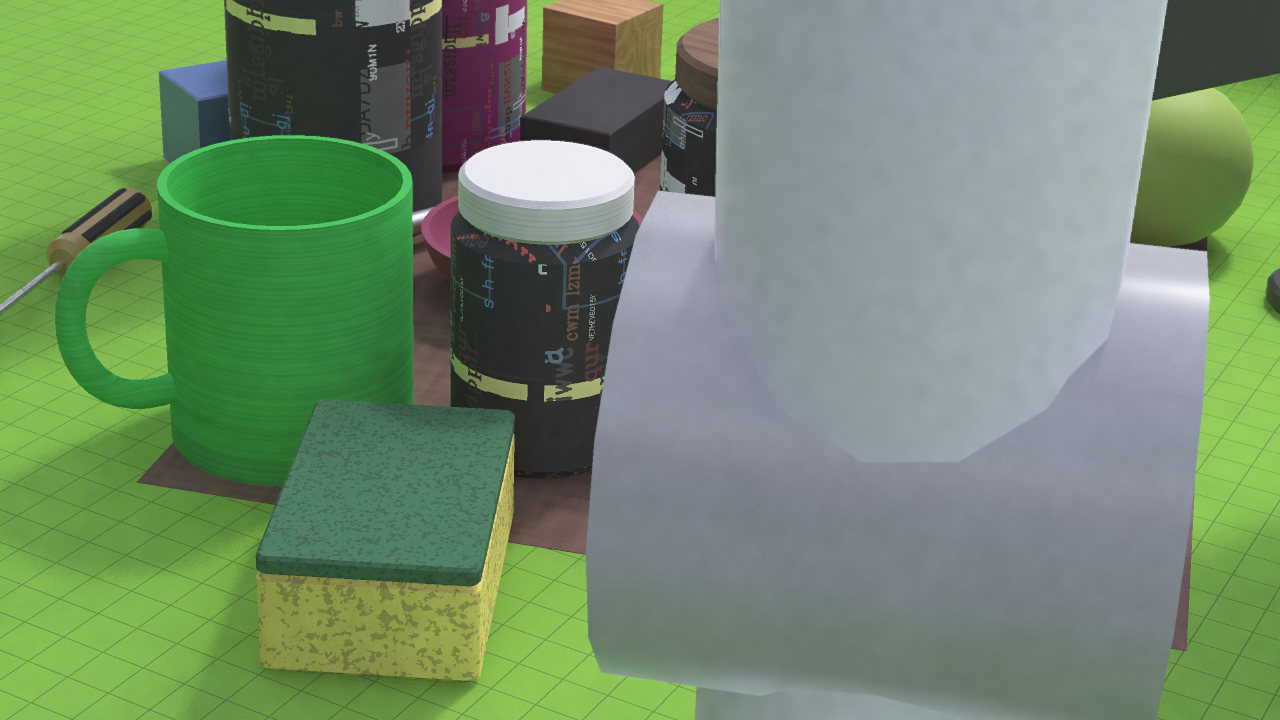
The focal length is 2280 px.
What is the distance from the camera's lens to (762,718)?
424mm

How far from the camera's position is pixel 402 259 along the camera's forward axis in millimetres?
753

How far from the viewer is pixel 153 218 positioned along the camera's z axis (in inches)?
37.63

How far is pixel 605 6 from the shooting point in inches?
43.41

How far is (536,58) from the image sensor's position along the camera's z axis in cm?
115.8

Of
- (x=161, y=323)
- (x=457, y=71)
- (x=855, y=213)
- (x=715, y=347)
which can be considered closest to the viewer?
(x=855, y=213)

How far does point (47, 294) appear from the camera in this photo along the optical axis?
0.885 meters

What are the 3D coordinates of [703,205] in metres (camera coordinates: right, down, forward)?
(0.012, -0.028, 0.420)

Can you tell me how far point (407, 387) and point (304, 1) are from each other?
0.625ft

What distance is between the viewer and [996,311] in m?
0.365

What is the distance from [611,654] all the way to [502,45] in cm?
61.4

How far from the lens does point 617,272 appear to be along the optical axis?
2.433 ft

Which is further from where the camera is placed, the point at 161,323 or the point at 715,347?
the point at 161,323

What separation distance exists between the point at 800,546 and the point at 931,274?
0.187ft

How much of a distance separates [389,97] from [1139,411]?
57.4cm

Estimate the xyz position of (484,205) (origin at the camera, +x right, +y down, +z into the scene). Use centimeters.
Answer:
(-5.0, -4.9, 72.9)

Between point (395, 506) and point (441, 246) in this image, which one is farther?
point (441, 246)

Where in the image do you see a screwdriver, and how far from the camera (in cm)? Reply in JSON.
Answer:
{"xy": [88, 230], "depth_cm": 89.9}

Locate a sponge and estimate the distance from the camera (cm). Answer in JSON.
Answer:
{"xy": [388, 542], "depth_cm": 65.3}
